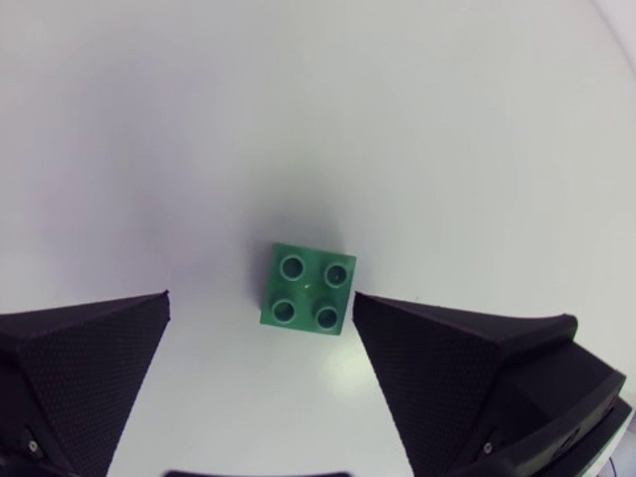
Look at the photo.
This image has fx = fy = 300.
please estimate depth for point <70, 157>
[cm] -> From where the picture was taken, point <70, 157> is about 11.1 centimetres away.
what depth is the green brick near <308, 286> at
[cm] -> In this image, the depth of the green brick near <308, 286> is roughly 11.9 centimetres.
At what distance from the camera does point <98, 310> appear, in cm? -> Point <98, 310> is at a depth of 5.7 centimetres.
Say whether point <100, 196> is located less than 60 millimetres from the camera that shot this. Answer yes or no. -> No.
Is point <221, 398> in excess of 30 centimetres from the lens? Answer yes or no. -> No.
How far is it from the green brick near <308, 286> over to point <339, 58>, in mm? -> The actual distance between the green brick near <308, 286> and point <339, 58> is close to 111 millimetres.
